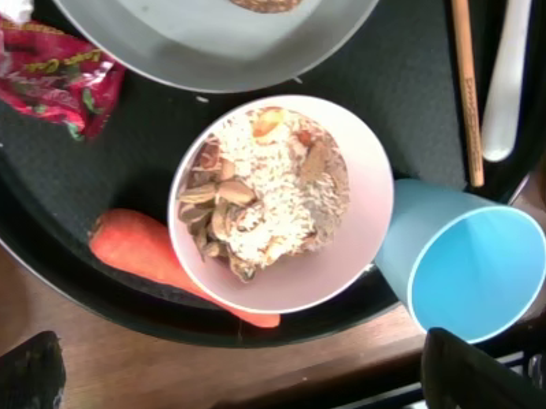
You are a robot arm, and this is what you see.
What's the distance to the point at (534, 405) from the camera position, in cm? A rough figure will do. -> 7 cm.
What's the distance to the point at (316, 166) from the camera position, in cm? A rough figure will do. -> 25 cm.
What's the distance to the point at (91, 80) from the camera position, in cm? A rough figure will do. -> 22 cm.
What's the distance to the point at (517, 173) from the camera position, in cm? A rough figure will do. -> 30 cm.
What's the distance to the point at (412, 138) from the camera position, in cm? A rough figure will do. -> 29 cm.
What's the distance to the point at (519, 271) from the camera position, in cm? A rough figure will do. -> 25 cm.
